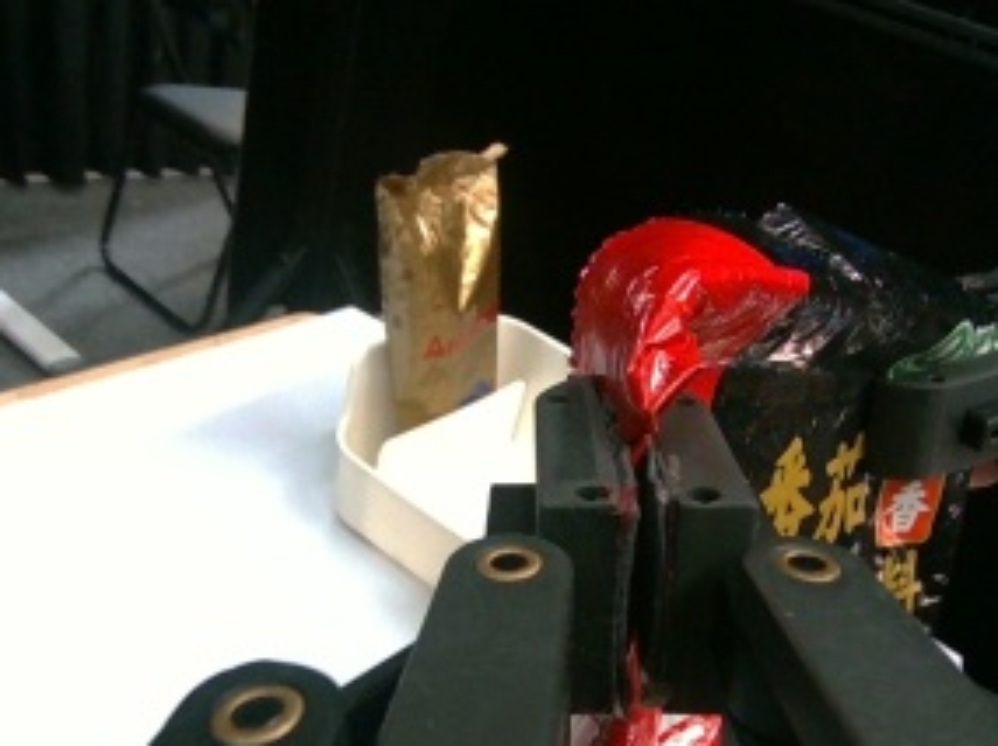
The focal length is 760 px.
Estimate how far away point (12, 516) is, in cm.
34.1
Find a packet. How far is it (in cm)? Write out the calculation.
Pixel: (435, 201)
Endpoints: (439, 155), (439, 415)
Apparent size = 415 - 155 = 260 px
Actual size: about 13.1 cm
Depth = focal length * actual size / apparent size = 760 * 13.1 / 260 = 38.3 cm
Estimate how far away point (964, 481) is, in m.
0.18
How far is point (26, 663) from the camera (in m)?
0.29
